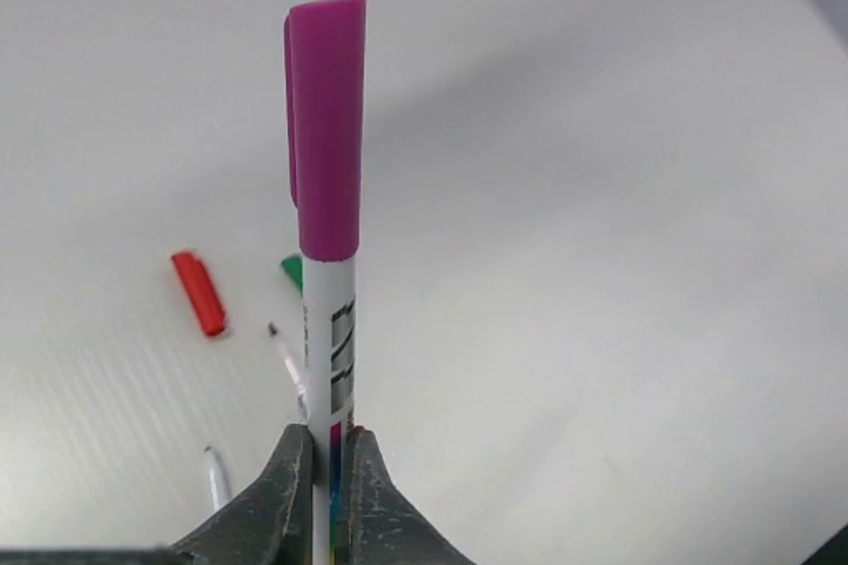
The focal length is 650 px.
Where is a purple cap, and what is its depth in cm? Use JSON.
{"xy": [323, 30], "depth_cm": 9.4}
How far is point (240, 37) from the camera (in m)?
0.363
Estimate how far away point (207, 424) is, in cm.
29.0
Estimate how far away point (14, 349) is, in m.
0.279
